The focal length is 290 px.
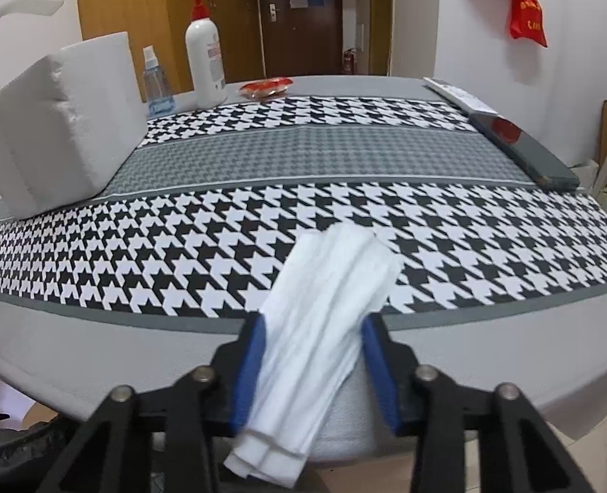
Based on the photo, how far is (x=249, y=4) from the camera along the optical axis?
7.500 ft

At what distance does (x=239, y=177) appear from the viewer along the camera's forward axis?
0.233 m

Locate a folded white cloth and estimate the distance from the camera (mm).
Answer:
[323, 325], 111 mm

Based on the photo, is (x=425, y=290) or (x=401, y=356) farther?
(x=425, y=290)

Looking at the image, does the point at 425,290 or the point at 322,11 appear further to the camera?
the point at 322,11

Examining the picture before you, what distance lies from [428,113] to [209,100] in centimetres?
32.1

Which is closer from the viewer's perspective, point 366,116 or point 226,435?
point 226,435

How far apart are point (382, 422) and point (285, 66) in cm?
403.6

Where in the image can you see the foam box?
[56,123]

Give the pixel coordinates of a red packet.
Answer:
[265, 88]

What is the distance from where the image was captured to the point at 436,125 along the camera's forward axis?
30.3 cm

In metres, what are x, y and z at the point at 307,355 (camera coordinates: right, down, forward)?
(0.001, 0.041, 0.103)

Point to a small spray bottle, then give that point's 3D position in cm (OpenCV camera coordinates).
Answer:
(155, 79), at (-25.3, -28.1, 37.8)

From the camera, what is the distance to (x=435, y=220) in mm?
180

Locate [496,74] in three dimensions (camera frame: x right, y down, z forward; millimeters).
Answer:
(948, -860, 993)

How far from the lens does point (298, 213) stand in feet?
0.632

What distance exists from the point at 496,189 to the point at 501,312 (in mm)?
132

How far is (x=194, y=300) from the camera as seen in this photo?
14.8cm

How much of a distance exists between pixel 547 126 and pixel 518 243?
1.761 meters

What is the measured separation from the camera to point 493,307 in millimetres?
129

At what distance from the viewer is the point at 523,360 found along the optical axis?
10.4 cm

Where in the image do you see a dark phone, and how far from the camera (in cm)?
[524,147], 24.3 cm

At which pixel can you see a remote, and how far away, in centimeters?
[459,95], 35.7 centimeters
